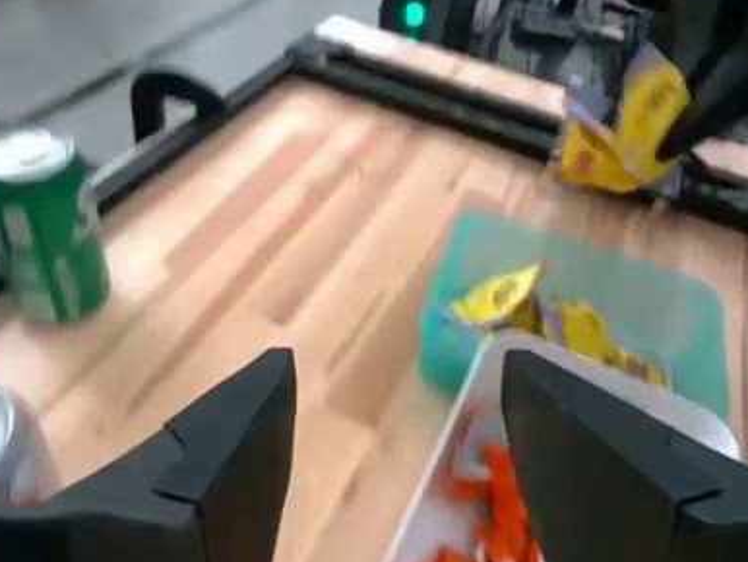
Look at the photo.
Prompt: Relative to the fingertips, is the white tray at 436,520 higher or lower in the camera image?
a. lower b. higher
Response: a

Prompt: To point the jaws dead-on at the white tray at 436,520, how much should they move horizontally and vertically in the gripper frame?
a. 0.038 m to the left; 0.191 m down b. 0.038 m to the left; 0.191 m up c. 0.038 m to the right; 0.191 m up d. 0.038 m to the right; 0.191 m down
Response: d

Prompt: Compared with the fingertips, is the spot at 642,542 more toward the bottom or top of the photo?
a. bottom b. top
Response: a

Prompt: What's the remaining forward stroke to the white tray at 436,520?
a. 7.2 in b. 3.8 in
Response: a

